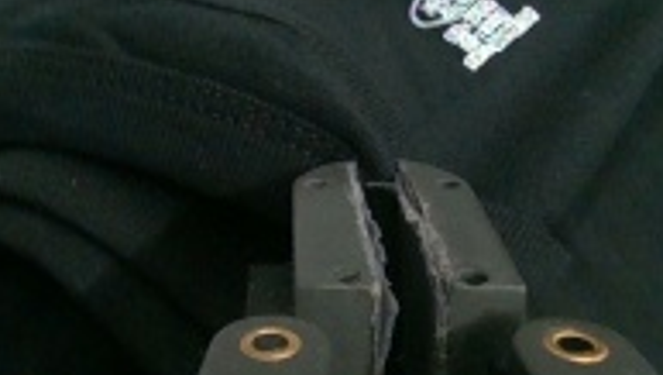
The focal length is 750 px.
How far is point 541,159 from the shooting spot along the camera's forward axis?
0.558 feet

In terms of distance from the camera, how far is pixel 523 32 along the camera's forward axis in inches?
7.28

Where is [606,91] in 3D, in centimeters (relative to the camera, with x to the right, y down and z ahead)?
(6.9, -2.4, 18.9)

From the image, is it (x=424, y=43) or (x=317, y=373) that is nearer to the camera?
(x=317, y=373)

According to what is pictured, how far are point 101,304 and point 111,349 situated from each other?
19 mm

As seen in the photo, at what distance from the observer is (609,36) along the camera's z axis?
199 mm

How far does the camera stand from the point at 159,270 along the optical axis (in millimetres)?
115

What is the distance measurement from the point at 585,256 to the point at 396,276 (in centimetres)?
12.3

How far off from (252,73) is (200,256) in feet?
0.100

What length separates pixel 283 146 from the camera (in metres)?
0.119

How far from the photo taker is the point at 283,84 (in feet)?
0.392

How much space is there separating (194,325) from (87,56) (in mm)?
47

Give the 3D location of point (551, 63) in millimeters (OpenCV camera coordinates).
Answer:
(54, -30, 184)

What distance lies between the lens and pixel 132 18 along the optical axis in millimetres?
125

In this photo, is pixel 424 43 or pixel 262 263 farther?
pixel 424 43

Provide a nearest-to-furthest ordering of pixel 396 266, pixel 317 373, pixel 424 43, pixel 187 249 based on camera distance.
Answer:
pixel 317 373 < pixel 396 266 < pixel 187 249 < pixel 424 43

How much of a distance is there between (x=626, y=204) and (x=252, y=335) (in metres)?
0.178

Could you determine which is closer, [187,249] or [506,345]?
[506,345]

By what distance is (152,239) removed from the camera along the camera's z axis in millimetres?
118

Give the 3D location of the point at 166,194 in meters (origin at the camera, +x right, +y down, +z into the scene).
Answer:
(-0.028, 0.001, 0.125)

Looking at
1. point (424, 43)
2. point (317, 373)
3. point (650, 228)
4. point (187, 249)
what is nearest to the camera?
point (317, 373)

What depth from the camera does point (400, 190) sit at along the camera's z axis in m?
0.108

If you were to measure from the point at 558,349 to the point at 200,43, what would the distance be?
0.076 metres
